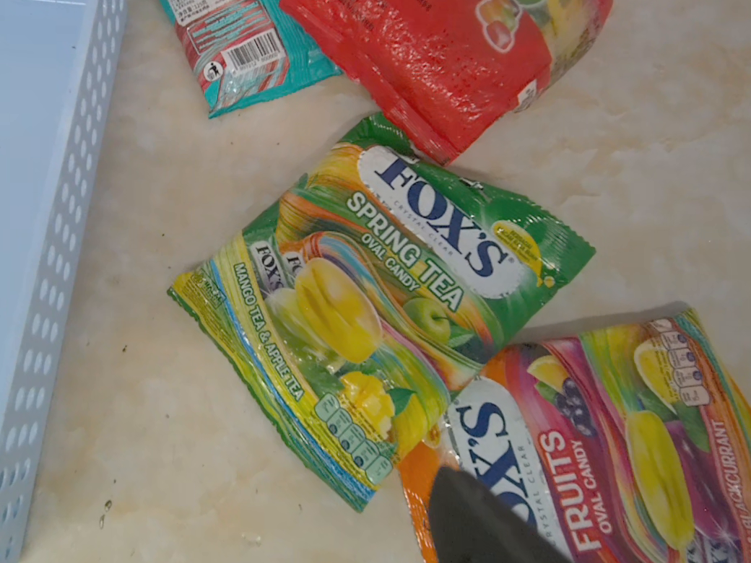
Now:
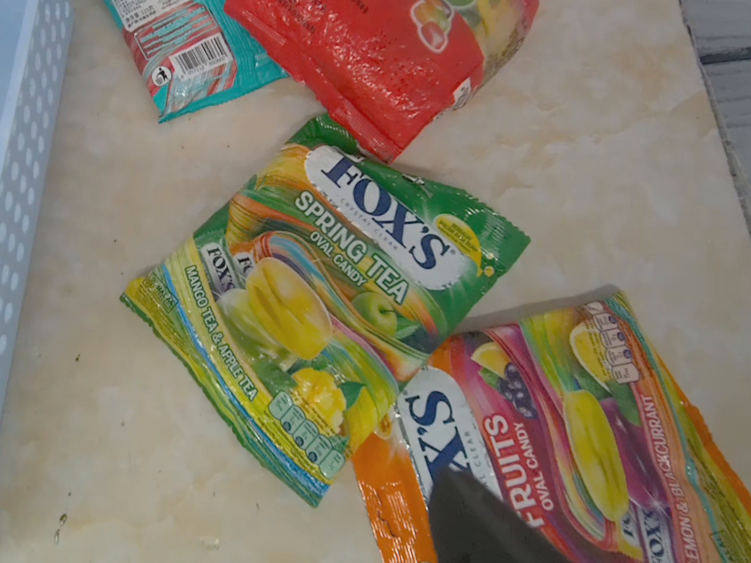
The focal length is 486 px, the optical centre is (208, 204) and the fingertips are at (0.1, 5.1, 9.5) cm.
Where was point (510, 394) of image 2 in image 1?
[567, 410]
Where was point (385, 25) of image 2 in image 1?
[448, 23]
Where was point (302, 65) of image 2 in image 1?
[357, 63]
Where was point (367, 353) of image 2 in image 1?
[418, 360]
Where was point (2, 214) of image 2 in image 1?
[59, 205]
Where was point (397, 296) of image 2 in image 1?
[451, 303]
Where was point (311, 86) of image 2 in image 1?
[366, 84]
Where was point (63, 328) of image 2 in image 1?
[110, 319]
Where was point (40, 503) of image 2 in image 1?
[86, 488]
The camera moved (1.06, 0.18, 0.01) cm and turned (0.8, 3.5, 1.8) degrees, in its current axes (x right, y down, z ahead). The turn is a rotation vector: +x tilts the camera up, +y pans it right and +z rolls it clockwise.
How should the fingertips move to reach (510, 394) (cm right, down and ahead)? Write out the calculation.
In image 1: (567, 410)
Lens distortion: small
Corrected for the turn = (567, 410) rotated by (-0.8, -3.5, -1.8) degrees = (531, 399)
Parallax in x = 531 - 510 = 21 px
Pixels from centre = 531 - 208 = 323 px
Depth = (focal length * move right - pixels from centre * move ahead) / parallax = (486 * 1.06 - 323 * 0.01) / 21 = (515.16 - 3.23) / 21 = 511.93 / 21 = 24.4 cm
Right of the camera ≈ 15.2 cm
Down from the camera ≈ 8.9 cm
Offset = (right, down, depth) - fingertips = (15.2, 8.9, 24.4) - (0.1, 5.1, 9.5) = (15.1, 3.8, 14.9) cm
Between the fingers? no
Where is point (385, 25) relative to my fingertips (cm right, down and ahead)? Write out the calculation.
In image 1: (448, 23)
Lens distortion: small
Corrected for the turn = (448, 23) rotated by (-0.8, -3.5, -1.8) degrees = (406, 29)
Parallax in x = 406 - 385 = 21 px
Pixels from centre = 406 - 208 = 198 px
Depth = (focal length * move right - pixels from centre * move ahead) / parallax = (486 * 1.06 - 198 * 0.01) / 21 = (515.16 - 1.98) / 21 = 513.18 / 21 = 24.4 cm
Right of the camera ≈ 8.9 cm
Down from the camera ≈ -8.4 cm
Offset = (right, down, depth) - fingertips = (8.9, -8.4, 24.4) - (0.1, 5.1, 9.5) = (8.8, -13.5, 14.9) cm
Between the fingers? no
